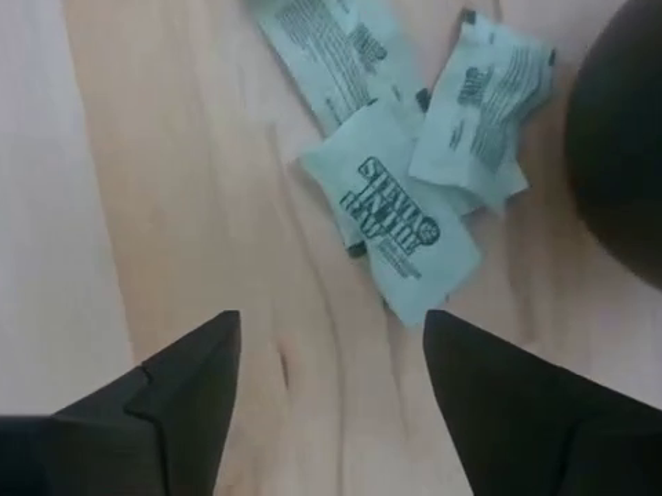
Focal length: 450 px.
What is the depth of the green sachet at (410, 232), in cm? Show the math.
Real size: about 6.1 cm
Edge pixels: (343, 125), (447, 292)
Size in pixels = sqrt((447 - 343)^2 + (292 - 125)^2) = 197 px
Depth = focal length * real size / size in pixels = 450 * 6.1 / 197 = 13.9 cm
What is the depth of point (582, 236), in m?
0.150
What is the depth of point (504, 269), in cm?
14.8
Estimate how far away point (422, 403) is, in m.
0.148
